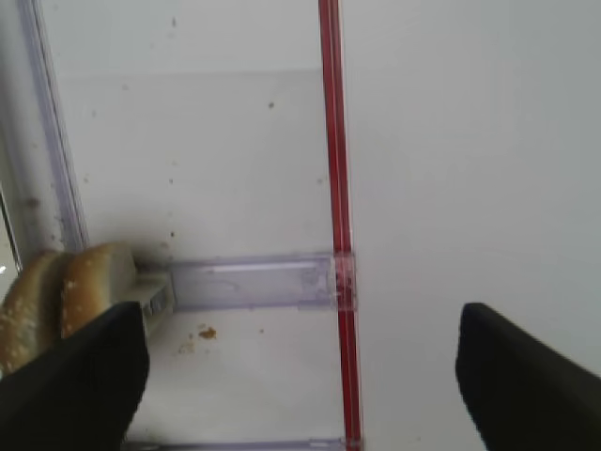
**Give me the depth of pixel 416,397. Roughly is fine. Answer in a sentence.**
The camera is 12 inches from pixel 416,397.

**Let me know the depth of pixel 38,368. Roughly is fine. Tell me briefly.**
Around 3 inches.

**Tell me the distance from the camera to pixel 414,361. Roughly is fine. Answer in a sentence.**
It's roughly 12 inches from the lens.

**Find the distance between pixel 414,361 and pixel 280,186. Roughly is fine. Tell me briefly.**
6 inches or so.

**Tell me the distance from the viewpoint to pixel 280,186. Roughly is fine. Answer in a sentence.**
It's 11 inches away.

